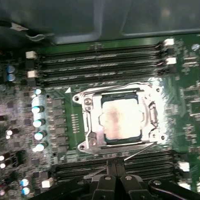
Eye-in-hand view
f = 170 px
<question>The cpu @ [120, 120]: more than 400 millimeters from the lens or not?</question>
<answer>no</answer>
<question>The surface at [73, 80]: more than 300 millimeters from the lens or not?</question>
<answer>no</answer>
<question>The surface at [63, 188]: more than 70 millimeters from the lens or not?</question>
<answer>yes</answer>
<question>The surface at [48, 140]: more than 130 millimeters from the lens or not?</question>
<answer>yes</answer>
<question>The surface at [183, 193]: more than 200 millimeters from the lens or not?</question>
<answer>no</answer>
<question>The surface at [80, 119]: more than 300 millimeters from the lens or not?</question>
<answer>no</answer>
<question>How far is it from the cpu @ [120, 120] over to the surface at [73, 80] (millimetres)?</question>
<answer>70</answer>
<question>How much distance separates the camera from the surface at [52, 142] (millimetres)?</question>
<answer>190</answer>
